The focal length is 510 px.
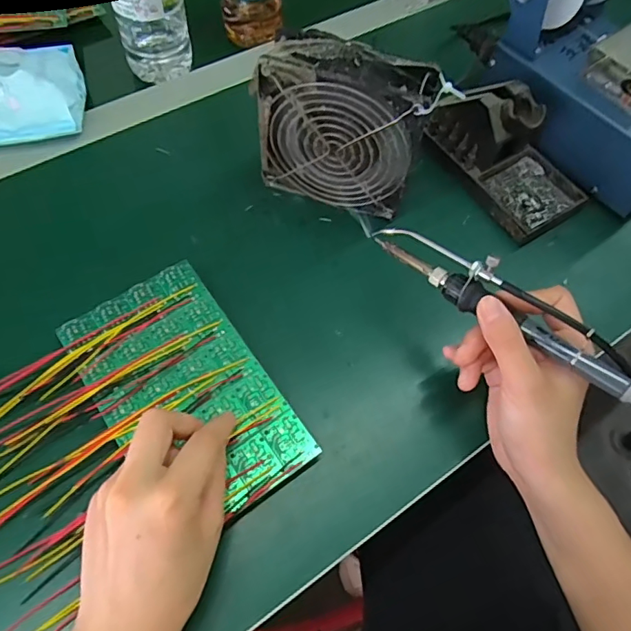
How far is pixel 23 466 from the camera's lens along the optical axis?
31.5 centimetres

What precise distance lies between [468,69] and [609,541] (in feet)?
1.386

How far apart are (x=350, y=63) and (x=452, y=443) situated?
0.267m

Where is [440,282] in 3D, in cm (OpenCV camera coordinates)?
(8.2, -2.2, 33.1)

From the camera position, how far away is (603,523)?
0.303 metres

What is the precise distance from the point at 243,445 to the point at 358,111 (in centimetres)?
23.5

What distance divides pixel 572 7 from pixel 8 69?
0.475m

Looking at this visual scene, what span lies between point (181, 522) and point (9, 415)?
0.164 metres

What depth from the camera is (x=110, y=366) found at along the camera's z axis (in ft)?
1.118

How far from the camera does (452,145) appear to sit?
445 mm

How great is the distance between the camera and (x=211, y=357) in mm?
348

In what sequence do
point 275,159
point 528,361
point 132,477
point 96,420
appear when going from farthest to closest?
point 275,159
point 96,420
point 528,361
point 132,477

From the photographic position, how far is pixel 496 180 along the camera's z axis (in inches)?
17.69

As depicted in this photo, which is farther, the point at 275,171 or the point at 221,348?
the point at 275,171

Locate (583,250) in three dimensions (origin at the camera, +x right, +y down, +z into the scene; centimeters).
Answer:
(22.9, -5.6, 43.2)

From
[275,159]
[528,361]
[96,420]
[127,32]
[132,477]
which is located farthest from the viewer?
[127,32]

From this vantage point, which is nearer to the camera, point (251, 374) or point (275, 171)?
point (251, 374)

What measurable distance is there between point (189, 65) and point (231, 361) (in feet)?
1.112

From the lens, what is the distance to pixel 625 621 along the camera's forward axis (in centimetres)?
29.1

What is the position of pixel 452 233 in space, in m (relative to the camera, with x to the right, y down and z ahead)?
(0.117, -0.070, 0.432)

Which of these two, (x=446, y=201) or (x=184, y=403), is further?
(x=446, y=201)

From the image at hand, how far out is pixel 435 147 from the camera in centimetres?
45.4

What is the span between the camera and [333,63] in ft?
1.102
